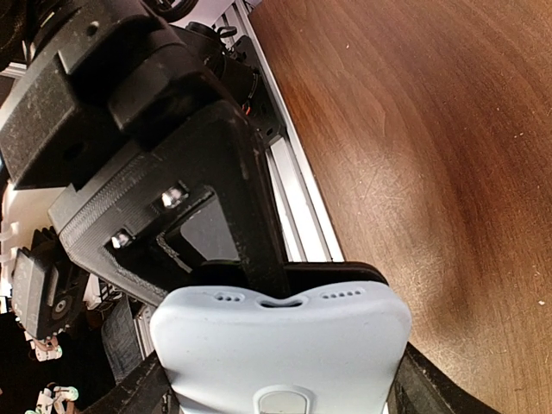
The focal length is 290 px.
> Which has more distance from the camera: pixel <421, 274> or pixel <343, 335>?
Pixel <421, 274>
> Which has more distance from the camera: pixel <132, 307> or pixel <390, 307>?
Pixel <132, 307>
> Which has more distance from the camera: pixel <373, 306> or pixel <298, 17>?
Pixel <298, 17>
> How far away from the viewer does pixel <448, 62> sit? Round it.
21 centimeters
